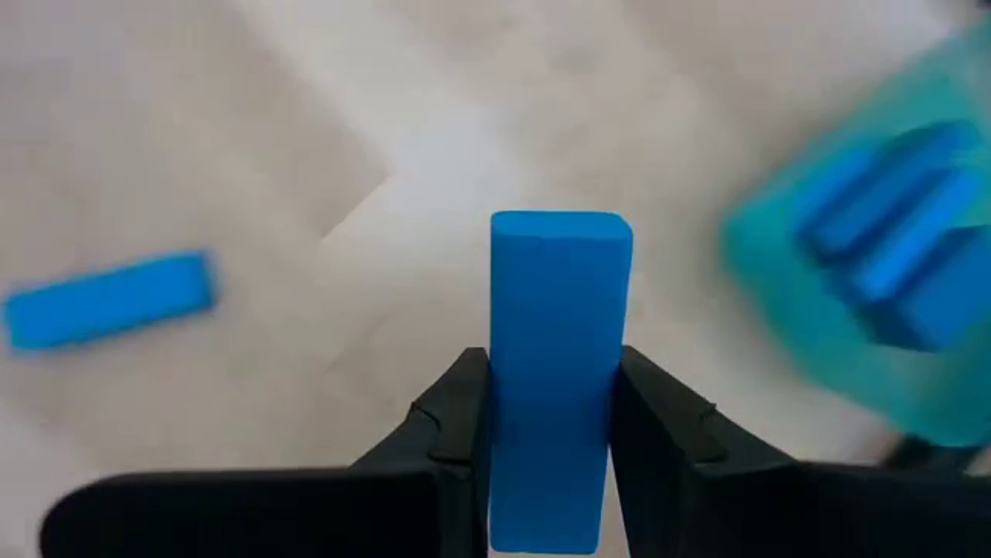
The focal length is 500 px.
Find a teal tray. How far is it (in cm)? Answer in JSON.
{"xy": [926, 388], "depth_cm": 26.8}
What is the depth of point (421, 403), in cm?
7.7
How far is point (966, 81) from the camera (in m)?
0.27
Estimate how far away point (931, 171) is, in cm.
23.5
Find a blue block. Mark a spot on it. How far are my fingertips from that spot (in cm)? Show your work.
Where the fingertips would meet: at (546, 368), depth ≈ 10.9 cm
Blue block: at (90, 307), depth ≈ 20.3 cm
Ahead = object depth − fingertip depth = 20.3 − 10.9 = 9.4 cm
Right of the fingertips ≈ -17.8 cm
Down from the fingertips ≈ -0.8 cm
Distance = √(ahead² + right² + down²) = √(9.4² + (-17.8)² + (-0.8)²) = 20.1 cm
